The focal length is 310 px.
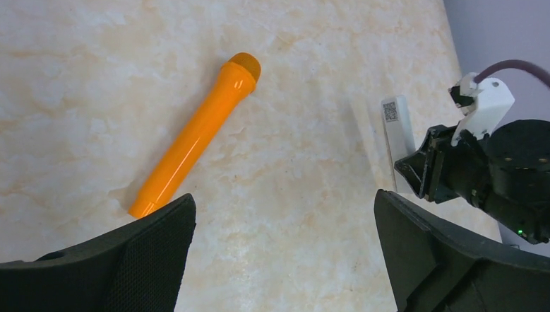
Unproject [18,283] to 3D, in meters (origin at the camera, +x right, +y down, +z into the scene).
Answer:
(-0.040, 0.020, 0.049)

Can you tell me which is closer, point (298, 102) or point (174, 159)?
point (174, 159)

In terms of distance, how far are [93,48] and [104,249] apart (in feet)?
1.080

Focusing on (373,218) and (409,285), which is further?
(373,218)

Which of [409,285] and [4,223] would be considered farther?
[4,223]

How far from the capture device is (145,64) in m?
0.362

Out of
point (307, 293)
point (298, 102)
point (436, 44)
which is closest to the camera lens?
point (307, 293)

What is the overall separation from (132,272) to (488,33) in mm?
952

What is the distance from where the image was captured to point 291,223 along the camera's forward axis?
1.370 ft

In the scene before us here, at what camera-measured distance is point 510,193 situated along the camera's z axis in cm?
25.7

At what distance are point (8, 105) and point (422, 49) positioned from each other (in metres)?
0.728

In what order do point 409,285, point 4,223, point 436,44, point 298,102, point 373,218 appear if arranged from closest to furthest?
point 409,285 → point 4,223 → point 298,102 → point 373,218 → point 436,44

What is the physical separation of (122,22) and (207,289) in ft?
1.048

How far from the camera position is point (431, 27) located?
0.723 metres

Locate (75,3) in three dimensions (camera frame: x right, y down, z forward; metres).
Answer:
(-0.214, -0.163, 0.337)

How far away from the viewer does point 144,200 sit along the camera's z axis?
1.010ft

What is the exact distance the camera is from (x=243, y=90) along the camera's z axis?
1.229ft

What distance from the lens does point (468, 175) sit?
0.327 metres

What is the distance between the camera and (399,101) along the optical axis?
1.484 ft

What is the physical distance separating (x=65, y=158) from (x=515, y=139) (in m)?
0.414

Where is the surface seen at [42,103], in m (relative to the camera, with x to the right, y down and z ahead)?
(-0.226, -0.051, 0.304)

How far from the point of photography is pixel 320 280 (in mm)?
424

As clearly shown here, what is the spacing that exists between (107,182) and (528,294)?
343 millimetres
